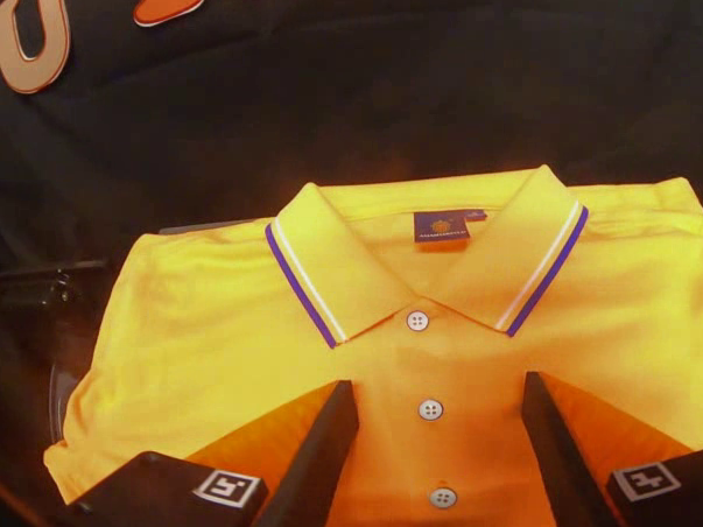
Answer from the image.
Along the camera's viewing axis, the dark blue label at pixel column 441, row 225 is 22.3 centimetres out.
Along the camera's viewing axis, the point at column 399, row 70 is 54.2 centimetres out.
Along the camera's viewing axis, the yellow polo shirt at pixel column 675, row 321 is 14.1 centimetres out.
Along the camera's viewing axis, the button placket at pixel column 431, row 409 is 16.0 centimetres out.
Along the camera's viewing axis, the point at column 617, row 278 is 16.6 centimetres out.
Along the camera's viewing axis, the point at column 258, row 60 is 53.0 centimetres out.
